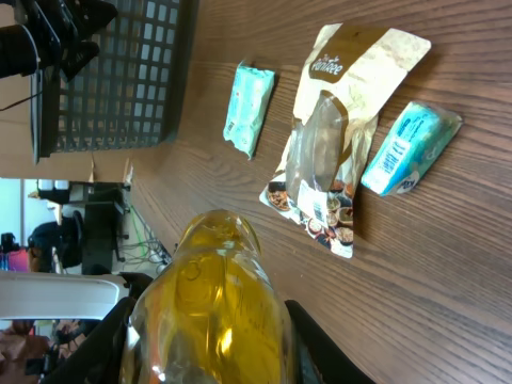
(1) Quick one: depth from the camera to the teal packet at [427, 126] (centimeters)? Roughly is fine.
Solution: about 25 centimeters
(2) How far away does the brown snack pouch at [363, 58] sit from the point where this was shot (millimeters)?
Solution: about 301 millimeters
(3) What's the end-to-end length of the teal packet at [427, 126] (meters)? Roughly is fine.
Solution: about 0.08 meters
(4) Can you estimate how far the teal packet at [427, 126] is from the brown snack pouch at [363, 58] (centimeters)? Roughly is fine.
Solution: about 9 centimeters
